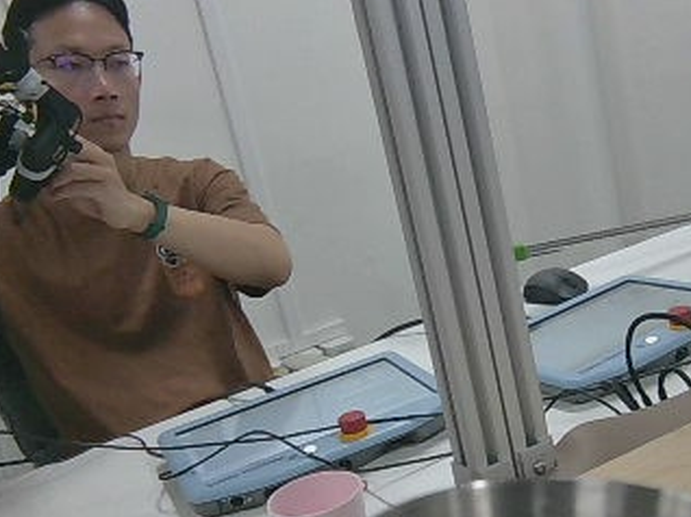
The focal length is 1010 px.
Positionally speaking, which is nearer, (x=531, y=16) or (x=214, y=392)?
(x=214, y=392)

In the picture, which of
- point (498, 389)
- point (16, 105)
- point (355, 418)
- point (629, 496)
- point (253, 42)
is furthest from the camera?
point (253, 42)

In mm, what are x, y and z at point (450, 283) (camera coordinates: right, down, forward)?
(65, 15, 622)

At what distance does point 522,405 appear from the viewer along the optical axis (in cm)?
65.0

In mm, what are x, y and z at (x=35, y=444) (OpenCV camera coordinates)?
(-475, 289, 1613)

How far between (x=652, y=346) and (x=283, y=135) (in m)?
1.681

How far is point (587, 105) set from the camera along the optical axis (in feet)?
8.849

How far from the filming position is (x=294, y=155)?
2627mm

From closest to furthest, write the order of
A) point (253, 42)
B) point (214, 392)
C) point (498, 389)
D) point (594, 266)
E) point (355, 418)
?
point (498, 389) → point (355, 418) → point (594, 266) → point (214, 392) → point (253, 42)

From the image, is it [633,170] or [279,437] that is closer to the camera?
[279,437]

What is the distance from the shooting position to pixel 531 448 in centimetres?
65.3

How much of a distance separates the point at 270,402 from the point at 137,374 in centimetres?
49.2

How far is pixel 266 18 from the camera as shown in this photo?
256.3 cm

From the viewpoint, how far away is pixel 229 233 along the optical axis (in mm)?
1591

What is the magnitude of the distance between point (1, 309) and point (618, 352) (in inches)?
37.28

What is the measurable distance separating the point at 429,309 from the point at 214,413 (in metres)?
0.599

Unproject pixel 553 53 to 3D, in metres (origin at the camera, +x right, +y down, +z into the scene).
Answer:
(0.549, -0.544, 2.687)

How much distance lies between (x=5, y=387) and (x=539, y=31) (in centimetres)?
169.0

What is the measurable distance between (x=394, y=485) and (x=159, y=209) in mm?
709

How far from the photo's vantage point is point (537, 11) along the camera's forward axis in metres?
2.679

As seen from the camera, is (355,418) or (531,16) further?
(531,16)

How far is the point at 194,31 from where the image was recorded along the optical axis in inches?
98.22

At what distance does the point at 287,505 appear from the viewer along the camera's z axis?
796 millimetres
